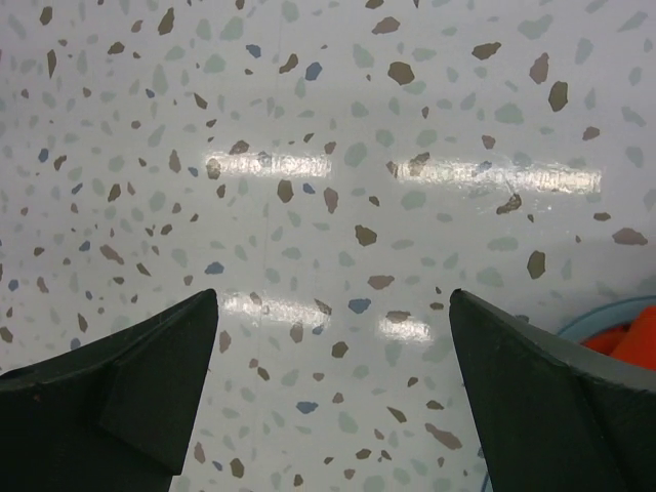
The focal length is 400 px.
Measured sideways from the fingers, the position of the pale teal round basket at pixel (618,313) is 15.1 cm right.
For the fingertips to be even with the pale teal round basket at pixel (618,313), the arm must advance 2.9 cm.
